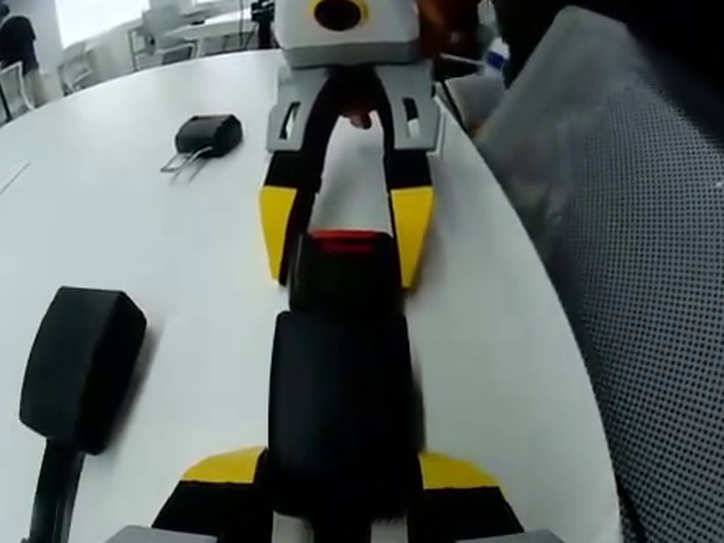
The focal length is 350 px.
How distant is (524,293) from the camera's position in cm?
18.5

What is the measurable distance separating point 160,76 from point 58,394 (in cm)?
66.7

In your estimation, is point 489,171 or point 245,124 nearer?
point 489,171

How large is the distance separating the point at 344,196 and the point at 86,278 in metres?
0.182

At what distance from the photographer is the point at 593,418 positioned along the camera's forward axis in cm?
13.3

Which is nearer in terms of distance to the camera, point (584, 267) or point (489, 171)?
point (584, 267)

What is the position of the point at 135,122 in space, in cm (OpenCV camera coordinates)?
(-28.1, -19.5, 34.4)

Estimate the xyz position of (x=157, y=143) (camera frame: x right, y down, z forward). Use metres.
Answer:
(-0.206, -0.134, 0.294)

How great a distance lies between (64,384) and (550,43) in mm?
405

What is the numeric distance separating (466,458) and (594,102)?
0.250m

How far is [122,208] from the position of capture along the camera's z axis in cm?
21.8

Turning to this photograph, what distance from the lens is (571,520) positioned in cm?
10.0

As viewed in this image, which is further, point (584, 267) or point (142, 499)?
point (584, 267)

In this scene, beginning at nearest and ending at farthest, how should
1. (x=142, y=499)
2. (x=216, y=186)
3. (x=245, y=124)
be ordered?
(x=142, y=499), (x=216, y=186), (x=245, y=124)

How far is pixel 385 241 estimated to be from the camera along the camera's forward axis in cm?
16.2

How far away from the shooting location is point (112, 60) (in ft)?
9.798

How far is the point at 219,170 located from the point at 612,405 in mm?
314

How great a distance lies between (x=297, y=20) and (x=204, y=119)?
0.159 meters

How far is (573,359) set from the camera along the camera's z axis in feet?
0.512

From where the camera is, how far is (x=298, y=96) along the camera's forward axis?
0.608ft

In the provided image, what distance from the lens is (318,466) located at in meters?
0.095

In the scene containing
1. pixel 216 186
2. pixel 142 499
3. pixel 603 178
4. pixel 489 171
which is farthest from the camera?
pixel 489 171

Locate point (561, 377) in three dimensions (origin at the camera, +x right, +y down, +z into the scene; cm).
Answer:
(10.2, 5.2, 14.9)
